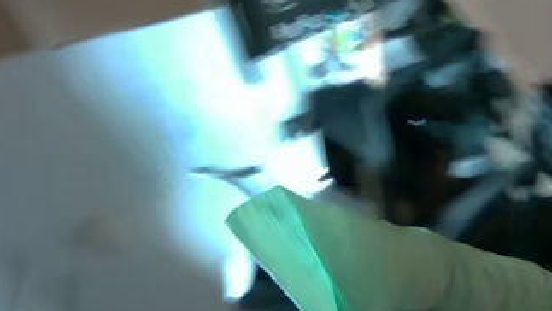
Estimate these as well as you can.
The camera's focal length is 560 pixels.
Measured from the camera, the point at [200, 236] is 10.9 ft away.
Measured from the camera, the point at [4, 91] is 8.5 ft away.
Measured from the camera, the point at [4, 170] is 9.3 ft away.
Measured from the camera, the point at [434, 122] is 1.2 ft away.
